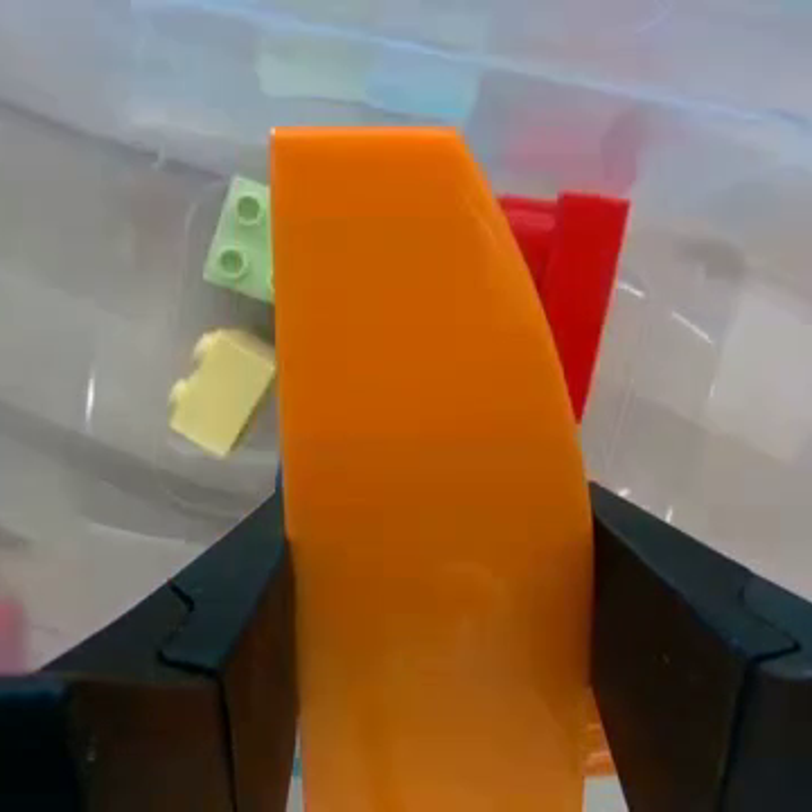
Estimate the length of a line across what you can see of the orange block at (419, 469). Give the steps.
Real size ≈ 3.5 cm
Opposite edges: (284, 475), (579, 462)
Apparent size = sqrt((579 - 284)^2 + (475 - 462)^2) = 295 px
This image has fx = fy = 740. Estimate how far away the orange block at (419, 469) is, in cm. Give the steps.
Distance = focal length * real size / apparent size = 740 * 3.5 / 295 = 8.8 cm
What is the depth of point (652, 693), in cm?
7.7
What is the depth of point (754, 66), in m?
0.224
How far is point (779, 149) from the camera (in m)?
0.229
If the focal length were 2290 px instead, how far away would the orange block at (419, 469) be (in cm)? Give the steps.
Distance = focal length * real size / apparent size = 2290 * 3.5 / 295 = 27.2 cm
